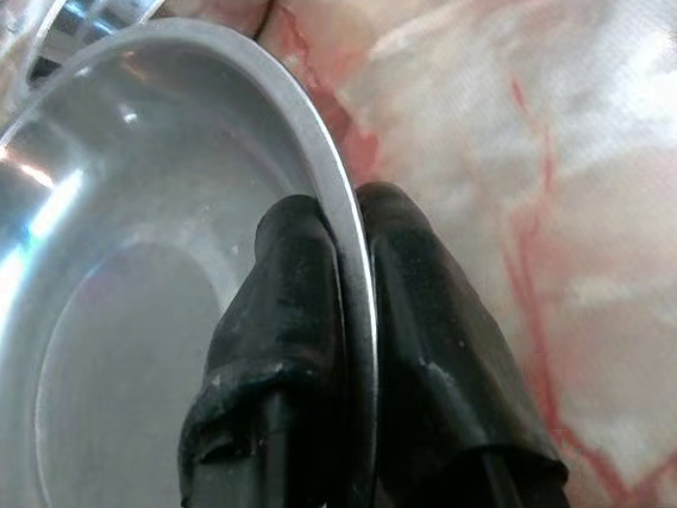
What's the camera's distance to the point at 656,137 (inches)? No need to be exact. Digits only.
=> 4
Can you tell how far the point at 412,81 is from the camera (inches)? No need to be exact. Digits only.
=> 6
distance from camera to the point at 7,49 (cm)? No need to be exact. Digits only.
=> 41
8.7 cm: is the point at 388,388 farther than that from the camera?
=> no
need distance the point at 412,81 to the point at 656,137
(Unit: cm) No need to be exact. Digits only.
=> 8
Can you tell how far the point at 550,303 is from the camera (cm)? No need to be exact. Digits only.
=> 11
